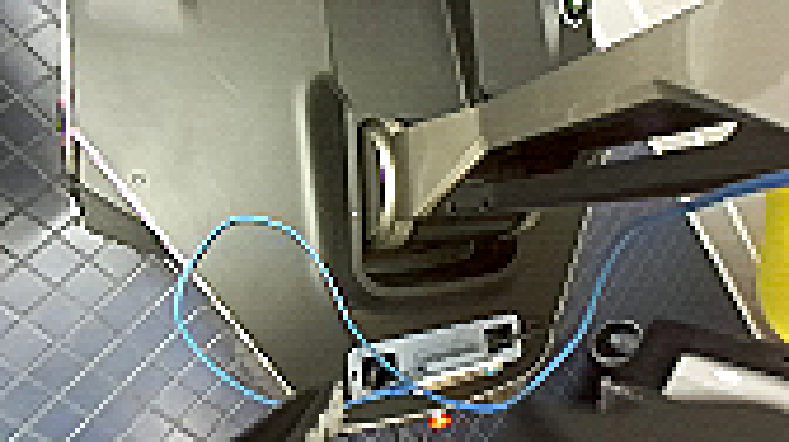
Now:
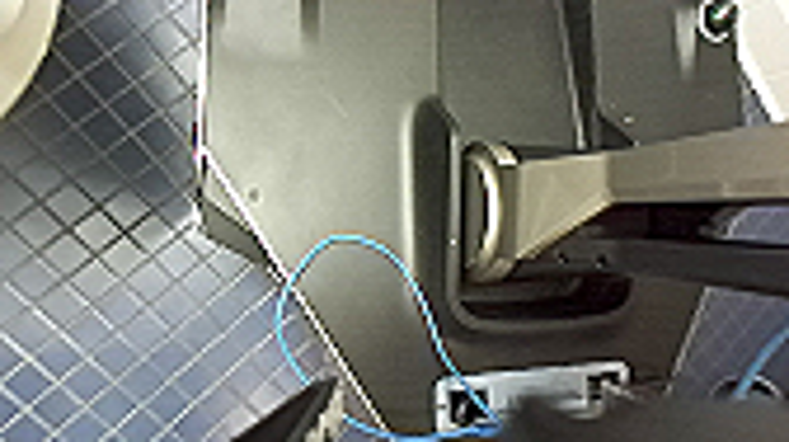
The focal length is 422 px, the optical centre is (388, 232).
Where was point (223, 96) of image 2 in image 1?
[92, 72]
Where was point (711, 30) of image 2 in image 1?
[570, 16]
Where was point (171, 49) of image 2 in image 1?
[26, 24]
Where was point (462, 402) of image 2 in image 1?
[373, 368]
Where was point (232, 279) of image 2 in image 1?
[125, 279]
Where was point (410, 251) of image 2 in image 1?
[313, 229]
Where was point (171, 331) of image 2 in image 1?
[55, 343]
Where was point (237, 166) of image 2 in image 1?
[116, 149]
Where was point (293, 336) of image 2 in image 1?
[200, 331]
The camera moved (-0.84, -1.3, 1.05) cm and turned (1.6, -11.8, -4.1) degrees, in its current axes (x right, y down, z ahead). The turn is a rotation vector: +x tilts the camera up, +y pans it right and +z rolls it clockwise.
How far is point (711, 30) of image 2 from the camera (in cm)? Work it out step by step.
Same point in image 1: (570, 16)
Lens distortion: small
Without the rotation = (570, 16) rotated by (-1.6, 11.8, 4.1) degrees = (698, 23)
Shift in x = 698 - 711 = -13 px
Pixels from centre = 698 - 388 = 310 px
Depth = (focal length * move right - pixels from centre * move ahead) / shift = (422 * (-0.84) - 310 * 1.05) / (-13) = (-354.48 - 325.5) / (-13) = -679.98 / (-13) = 52.3 cm
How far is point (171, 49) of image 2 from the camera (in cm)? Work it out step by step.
Same point in image 1: (26, 24)
Lens distortion: small
Without the rotation = (26, 24) rotated by (-1.6, 11.8, 4.1) degrees = (171, 45)
Shift in y = 45 - 49 = -4 px, too small to triangulate
Estimated depth ≈ 64.1 cm
